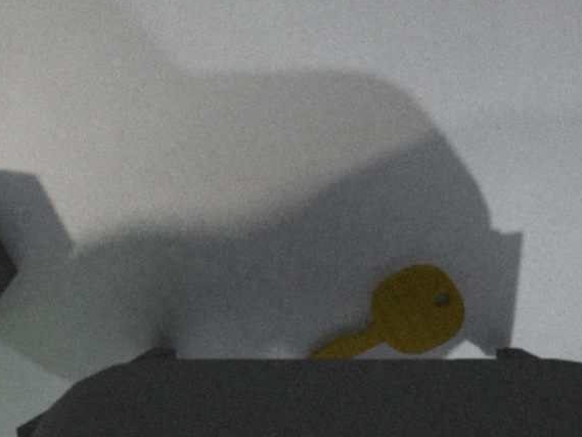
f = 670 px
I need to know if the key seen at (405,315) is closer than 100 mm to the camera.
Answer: nope
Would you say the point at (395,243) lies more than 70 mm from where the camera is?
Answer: yep
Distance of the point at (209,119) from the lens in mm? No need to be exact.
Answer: approx. 152 mm
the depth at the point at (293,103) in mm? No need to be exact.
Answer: approx. 152 mm
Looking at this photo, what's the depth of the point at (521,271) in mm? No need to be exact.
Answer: approx. 166 mm
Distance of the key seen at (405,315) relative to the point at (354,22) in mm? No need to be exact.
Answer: approx. 70 mm
